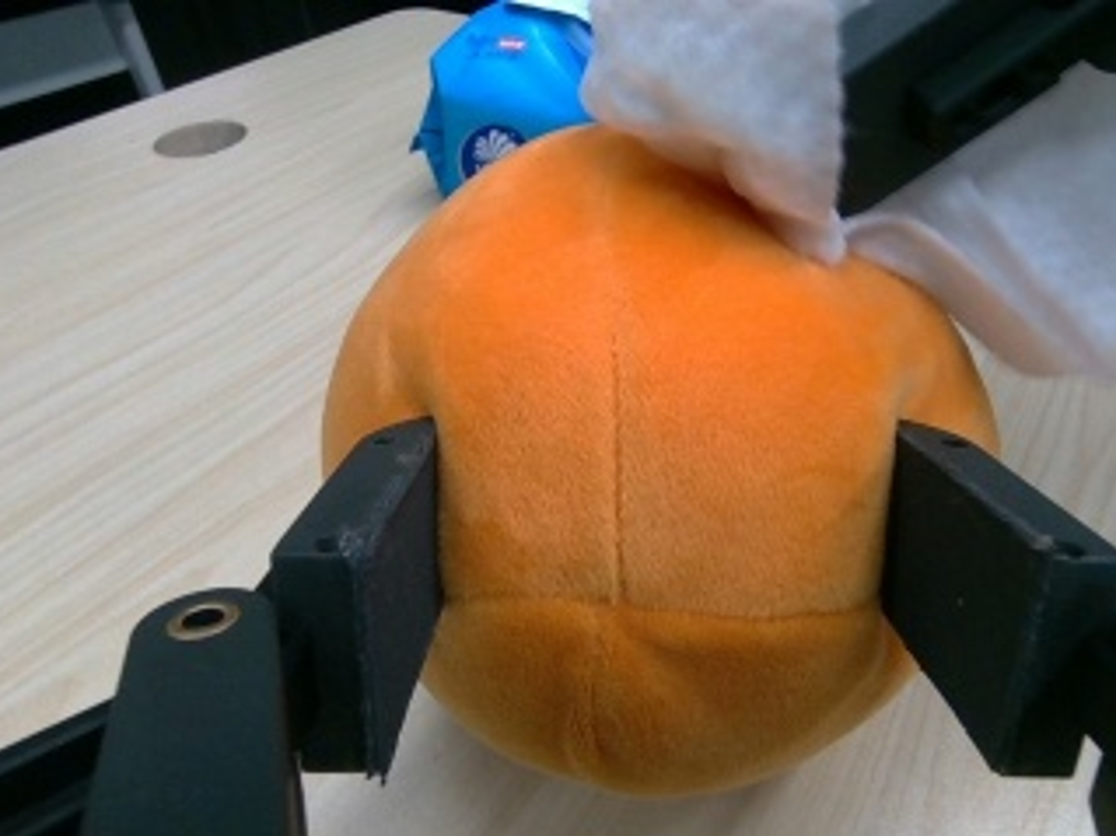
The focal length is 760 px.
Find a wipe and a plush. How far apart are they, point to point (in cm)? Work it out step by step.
Wipe: at (1051, 232), depth ≈ 10.9 cm
Plush: at (666, 376), depth ≈ 8.0 cm
Difference across the image ≈ 6.3 cm
Depth difference = 10.9 − 8.0 = 2.9 cm
Straight-line distance = √(difference across the image² + depth difference²) = √(6.3² + 2.9²) = 6.9 cm
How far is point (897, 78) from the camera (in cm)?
8.6
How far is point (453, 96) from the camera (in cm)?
30.4
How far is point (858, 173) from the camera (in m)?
0.094
